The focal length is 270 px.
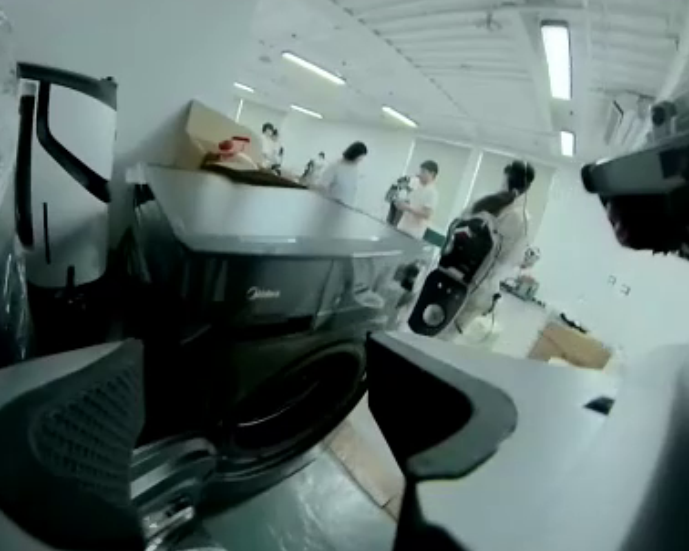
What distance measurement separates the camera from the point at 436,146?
5.892 m

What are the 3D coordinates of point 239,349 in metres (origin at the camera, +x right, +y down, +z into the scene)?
(-0.131, 0.101, 0.348)

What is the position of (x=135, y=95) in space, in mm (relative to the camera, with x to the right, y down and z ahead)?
(-1001, -878, 905)

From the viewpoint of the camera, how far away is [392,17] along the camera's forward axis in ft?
6.690

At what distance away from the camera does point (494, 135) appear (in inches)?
204.16

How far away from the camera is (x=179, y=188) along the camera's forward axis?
433 millimetres

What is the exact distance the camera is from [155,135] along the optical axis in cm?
109.7

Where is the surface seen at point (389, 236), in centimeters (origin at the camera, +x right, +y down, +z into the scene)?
(9.7, -8.2, 61.0)

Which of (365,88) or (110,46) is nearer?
(110,46)

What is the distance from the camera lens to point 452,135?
5.812 meters

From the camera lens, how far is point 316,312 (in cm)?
41.4

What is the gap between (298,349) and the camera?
43.2 cm

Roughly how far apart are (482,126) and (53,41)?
6.180m

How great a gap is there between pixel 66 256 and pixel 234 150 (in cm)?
79.1

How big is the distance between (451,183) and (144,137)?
6.055 meters

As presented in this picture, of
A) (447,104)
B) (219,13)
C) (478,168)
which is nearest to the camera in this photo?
(219,13)

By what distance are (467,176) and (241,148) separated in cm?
593.0

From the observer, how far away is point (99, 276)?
846 mm

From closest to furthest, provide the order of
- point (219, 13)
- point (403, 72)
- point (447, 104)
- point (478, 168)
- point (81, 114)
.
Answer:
point (81, 114), point (219, 13), point (403, 72), point (447, 104), point (478, 168)

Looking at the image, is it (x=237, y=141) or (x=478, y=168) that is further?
(x=478, y=168)

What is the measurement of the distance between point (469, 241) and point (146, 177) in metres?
1.591

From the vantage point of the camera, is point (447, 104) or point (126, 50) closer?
point (126, 50)

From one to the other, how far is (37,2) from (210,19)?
922 millimetres
